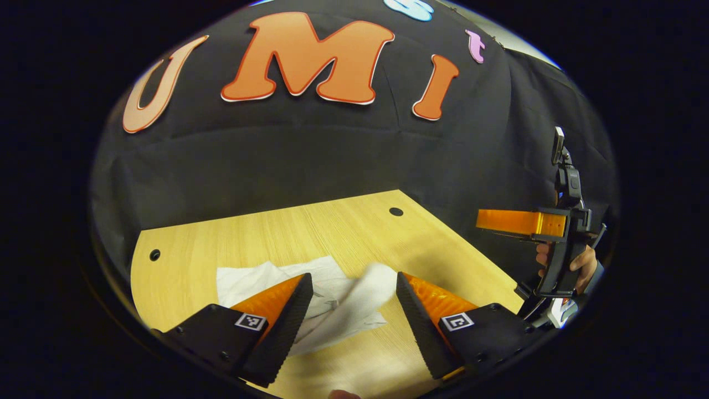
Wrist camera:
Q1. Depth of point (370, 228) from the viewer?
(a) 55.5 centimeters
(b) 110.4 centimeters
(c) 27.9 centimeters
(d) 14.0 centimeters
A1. a

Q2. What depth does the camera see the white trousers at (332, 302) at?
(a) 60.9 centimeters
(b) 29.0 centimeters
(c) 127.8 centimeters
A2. b

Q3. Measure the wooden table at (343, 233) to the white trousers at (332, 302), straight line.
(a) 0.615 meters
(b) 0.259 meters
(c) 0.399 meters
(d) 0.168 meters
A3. b

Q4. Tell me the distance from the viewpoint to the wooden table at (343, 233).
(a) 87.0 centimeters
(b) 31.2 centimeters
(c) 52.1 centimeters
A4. c

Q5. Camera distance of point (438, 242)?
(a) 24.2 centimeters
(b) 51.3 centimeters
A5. b

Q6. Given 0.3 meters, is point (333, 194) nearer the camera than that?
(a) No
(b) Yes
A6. a

